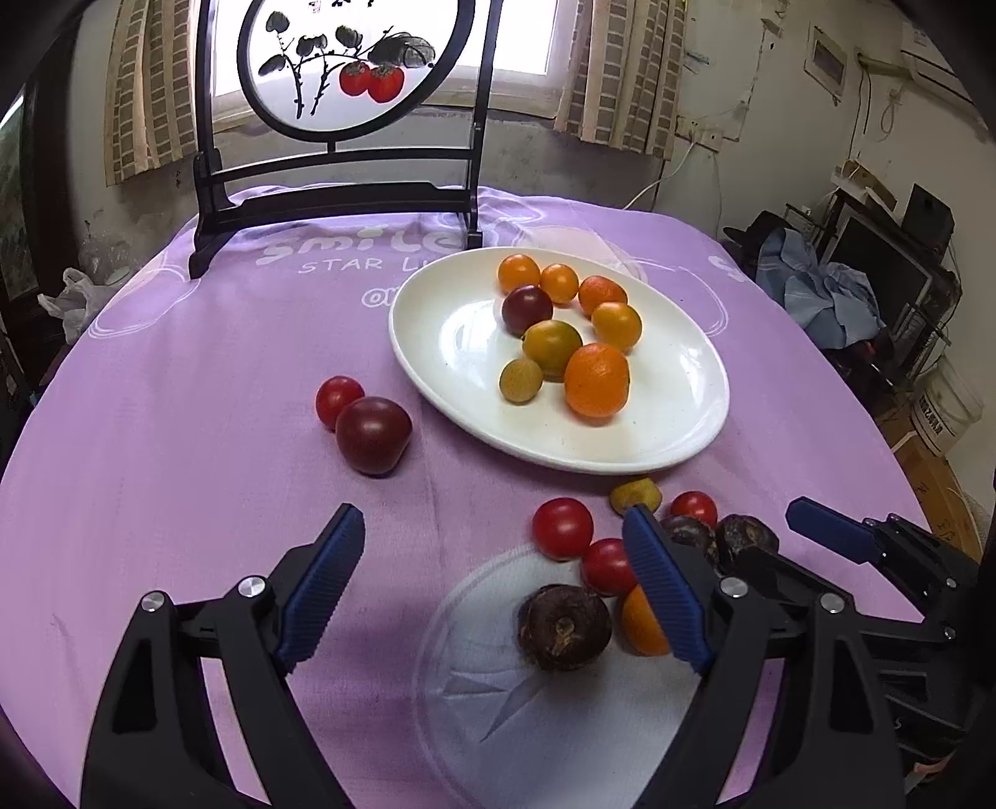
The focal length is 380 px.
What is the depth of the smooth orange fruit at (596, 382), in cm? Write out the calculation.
Real size: about 4.5 cm
Edges: (596, 343), (596, 417)
Apparent size = 417 - 343 = 74 px
Distance = focal length * real size / apparent size = 380 * 4.5 / 74 = 23.1 cm
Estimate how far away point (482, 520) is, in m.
0.192
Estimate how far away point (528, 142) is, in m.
0.879
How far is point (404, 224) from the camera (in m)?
0.429
